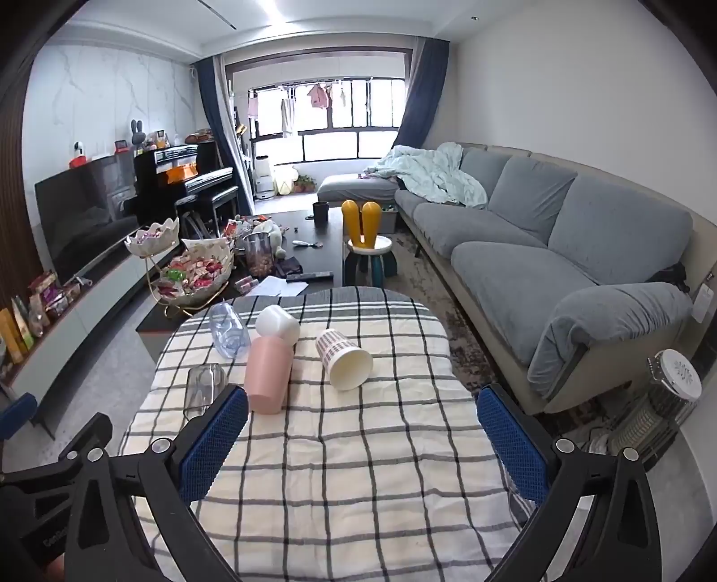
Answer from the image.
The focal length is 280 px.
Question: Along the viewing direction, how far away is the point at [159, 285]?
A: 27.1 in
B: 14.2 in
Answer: A

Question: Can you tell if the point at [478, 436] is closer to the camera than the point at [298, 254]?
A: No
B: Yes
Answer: B

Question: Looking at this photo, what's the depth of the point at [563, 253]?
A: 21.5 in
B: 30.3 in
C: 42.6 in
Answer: C

